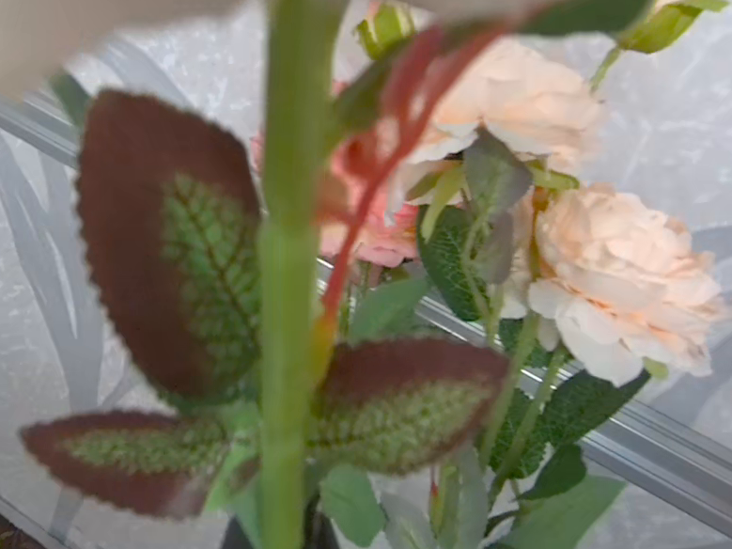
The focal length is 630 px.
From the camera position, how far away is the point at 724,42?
339mm

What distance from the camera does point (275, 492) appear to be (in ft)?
0.254

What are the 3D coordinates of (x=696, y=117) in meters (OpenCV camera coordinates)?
(0.170, -0.080, 0.356)

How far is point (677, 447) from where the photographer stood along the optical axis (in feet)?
1.307

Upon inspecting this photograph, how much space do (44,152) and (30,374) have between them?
0.206 metres

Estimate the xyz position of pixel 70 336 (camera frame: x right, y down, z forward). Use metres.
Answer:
(-0.258, 0.049, 0.528)

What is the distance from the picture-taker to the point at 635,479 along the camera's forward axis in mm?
412

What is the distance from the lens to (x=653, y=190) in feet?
1.235

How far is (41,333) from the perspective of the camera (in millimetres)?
536

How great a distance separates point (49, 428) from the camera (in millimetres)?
77

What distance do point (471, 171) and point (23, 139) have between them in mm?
388

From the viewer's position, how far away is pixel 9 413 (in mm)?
585

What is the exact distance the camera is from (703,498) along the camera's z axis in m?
0.402

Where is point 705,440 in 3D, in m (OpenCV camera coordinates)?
(0.192, 0.085, 0.420)

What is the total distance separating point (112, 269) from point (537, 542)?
235 millimetres

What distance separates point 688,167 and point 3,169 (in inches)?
18.98
